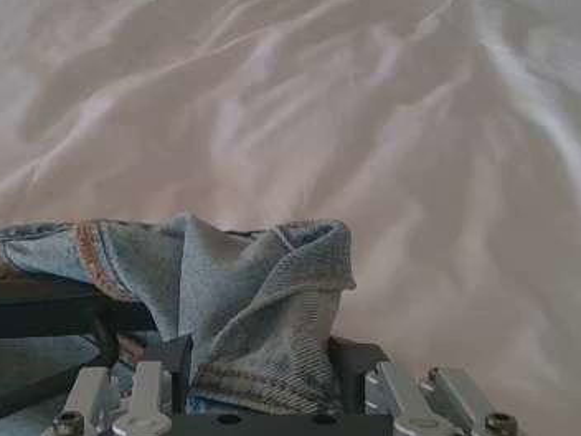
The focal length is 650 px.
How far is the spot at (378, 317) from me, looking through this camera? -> Estimated at 34.8 cm.
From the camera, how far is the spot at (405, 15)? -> I'd estimate 73.2 cm.
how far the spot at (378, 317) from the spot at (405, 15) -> Roughly 48.2 cm.
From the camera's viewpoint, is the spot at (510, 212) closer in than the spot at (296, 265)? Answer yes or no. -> No.
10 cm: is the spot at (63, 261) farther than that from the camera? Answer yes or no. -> Yes.
